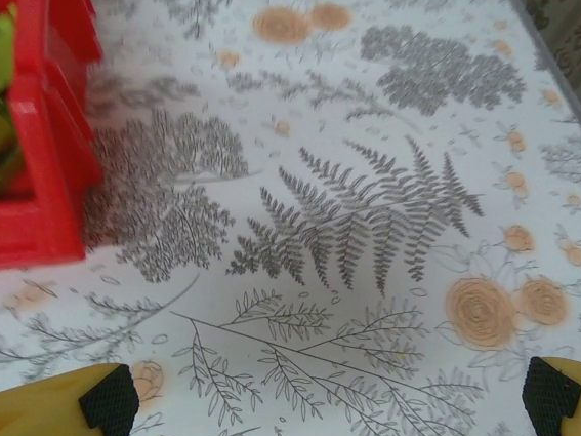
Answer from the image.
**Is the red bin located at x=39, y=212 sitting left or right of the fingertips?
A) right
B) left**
B

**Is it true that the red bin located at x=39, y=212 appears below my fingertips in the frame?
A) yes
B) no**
B

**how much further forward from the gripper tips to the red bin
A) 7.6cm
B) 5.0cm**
A

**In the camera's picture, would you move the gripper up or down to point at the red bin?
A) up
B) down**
A

